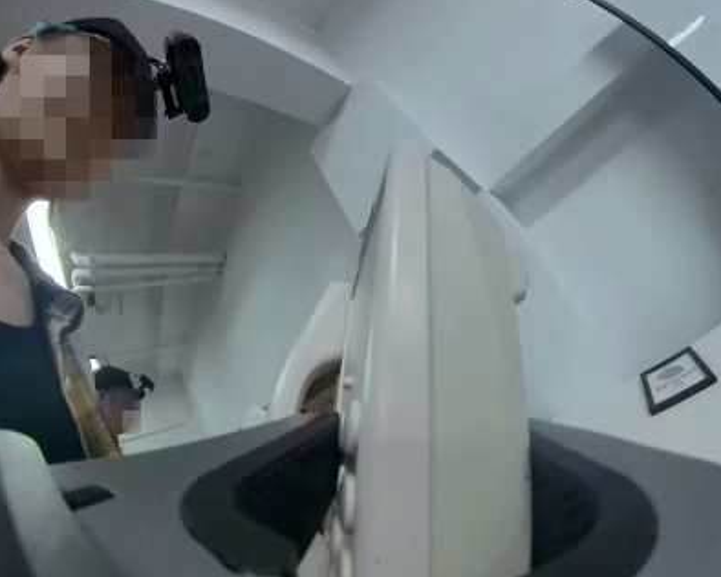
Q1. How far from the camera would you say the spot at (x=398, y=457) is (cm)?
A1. Close to 6.0 centimetres.

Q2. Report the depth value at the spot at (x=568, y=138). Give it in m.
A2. That's 0.696 metres.

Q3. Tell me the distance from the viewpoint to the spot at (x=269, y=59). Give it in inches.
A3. Maybe 29.3 inches.

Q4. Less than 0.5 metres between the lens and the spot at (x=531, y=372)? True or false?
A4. False.

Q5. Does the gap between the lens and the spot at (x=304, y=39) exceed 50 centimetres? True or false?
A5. True.

